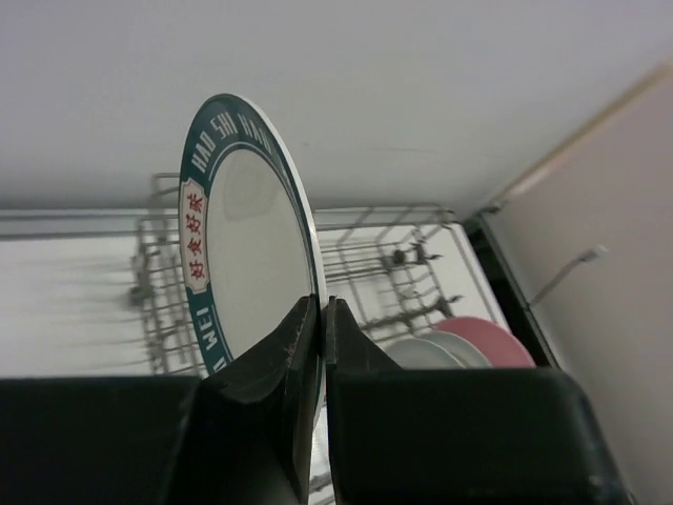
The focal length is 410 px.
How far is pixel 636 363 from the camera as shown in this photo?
34.85 inches

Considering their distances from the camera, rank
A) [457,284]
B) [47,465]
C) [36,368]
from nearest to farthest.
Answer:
[47,465]
[36,368]
[457,284]

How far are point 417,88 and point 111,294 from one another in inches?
21.12

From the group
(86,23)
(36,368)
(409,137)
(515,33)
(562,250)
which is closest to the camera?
(86,23)

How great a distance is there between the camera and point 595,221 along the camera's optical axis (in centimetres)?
93.7

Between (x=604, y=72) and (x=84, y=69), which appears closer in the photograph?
(x=84, y=69)

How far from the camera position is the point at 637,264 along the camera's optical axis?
0.872 meters

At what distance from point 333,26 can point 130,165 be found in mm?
335

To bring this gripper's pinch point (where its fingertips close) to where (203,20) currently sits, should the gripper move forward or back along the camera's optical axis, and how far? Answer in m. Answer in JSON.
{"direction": "forward", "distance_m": 0.281}

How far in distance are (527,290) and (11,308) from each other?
3.535 feet

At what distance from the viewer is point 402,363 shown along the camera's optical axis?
1.940ft

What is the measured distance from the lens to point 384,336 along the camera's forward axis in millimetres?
733

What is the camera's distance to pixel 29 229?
554 mm

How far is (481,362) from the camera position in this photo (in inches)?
21.58

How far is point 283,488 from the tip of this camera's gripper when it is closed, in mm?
84

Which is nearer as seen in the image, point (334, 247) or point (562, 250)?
point (334, 247)

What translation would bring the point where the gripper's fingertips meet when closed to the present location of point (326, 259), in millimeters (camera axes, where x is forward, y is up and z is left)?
(600, 7, 19)

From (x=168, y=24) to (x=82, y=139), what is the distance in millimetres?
194

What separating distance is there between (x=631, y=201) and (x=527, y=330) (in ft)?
1.317

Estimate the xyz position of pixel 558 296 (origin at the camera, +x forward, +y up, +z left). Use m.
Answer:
(1.018, -0.107, -0.543)

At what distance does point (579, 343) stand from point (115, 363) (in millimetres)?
982

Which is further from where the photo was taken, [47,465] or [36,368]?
[36,368]

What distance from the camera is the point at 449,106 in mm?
700

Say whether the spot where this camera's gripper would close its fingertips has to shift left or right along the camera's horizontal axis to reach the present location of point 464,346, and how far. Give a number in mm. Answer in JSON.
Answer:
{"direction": "right", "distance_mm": 177}

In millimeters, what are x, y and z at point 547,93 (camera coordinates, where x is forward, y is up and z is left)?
(759, 297, -384)

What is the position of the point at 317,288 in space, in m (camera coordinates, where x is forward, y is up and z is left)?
(0.144, -0.012, 0.008)

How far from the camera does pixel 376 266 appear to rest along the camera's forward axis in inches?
31.36
